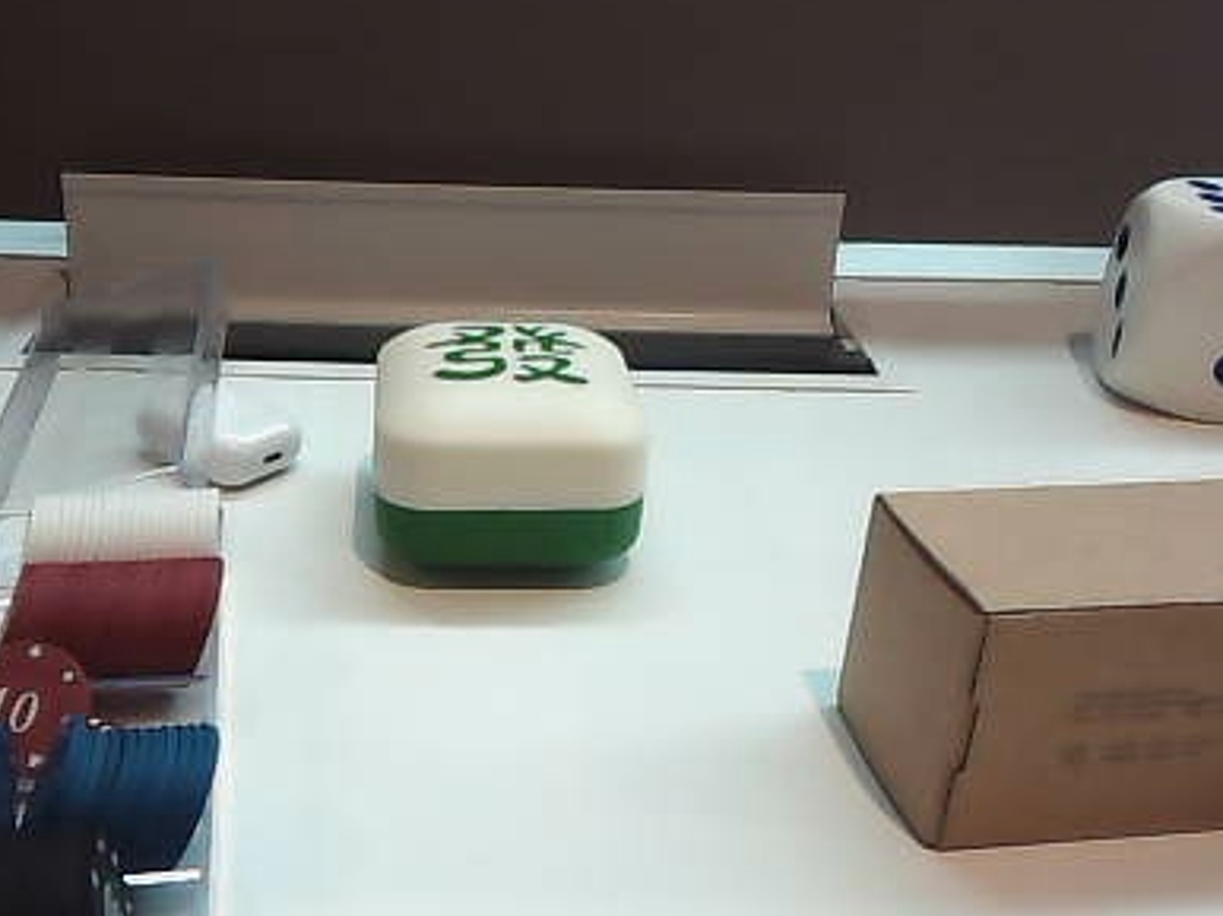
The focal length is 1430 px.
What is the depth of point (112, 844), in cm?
30.4
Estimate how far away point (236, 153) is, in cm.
71.1
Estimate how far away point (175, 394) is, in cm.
57.6
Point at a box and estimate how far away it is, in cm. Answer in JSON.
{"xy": [1085, 660], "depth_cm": 33.4}
